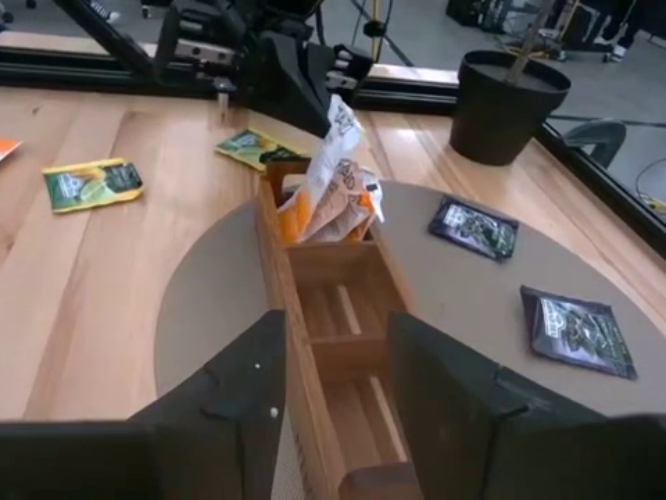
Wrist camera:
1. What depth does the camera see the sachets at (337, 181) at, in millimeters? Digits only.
304
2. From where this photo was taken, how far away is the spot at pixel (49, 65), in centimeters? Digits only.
50.5
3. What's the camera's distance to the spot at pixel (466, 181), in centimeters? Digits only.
50.1
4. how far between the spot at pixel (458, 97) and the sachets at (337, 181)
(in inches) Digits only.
11.6
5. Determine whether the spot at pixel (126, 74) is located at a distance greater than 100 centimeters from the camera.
No.
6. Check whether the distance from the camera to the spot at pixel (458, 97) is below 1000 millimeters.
Yes.
